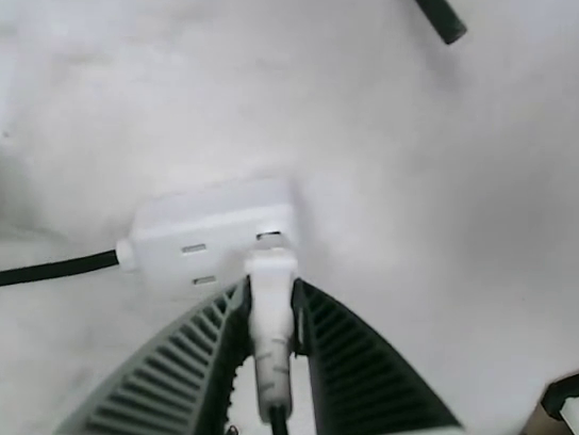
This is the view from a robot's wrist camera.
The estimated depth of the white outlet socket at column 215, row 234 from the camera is 0.142 metres.
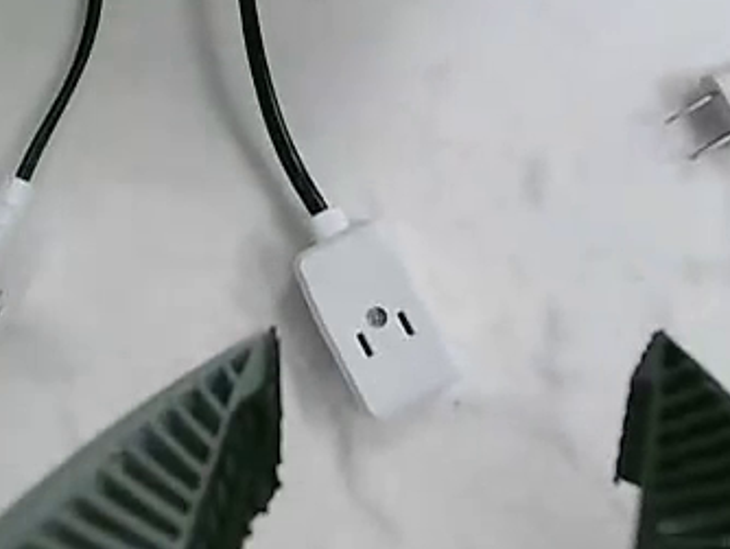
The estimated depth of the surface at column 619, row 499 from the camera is 0.279 metres.
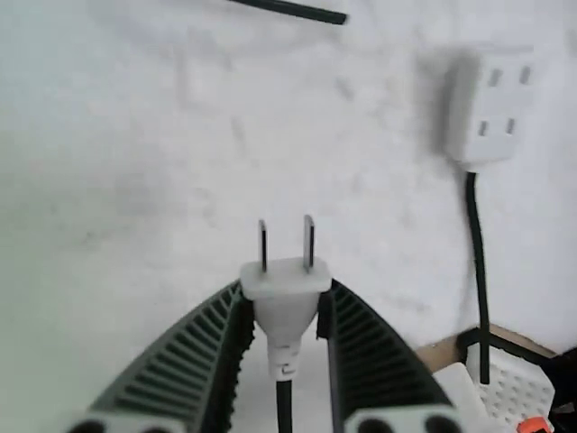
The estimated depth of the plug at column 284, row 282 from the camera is 0.117 metres.
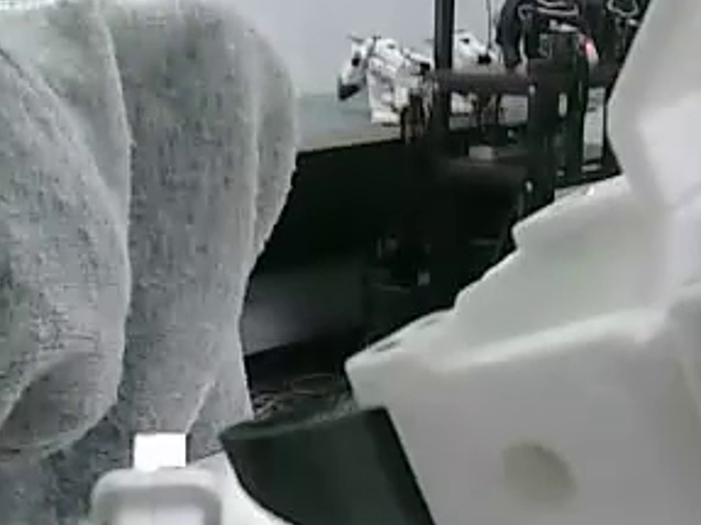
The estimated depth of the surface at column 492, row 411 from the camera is 0.148 metres.
